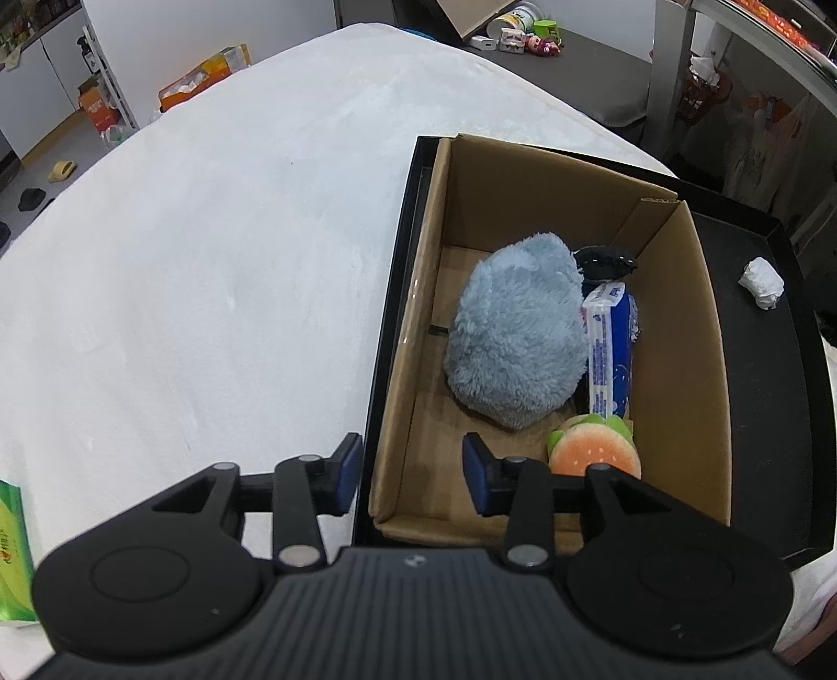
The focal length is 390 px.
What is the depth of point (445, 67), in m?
0.410
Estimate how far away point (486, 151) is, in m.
0.196
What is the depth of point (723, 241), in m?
0.290
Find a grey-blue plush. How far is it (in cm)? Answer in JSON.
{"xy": [516, 335], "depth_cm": 16.4}
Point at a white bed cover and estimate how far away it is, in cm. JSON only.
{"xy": [210, 261], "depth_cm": 28.7}
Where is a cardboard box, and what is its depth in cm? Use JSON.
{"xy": [675, 335], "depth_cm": 18.5}
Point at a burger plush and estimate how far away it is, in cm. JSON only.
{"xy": [594, 453], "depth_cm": 17.3}
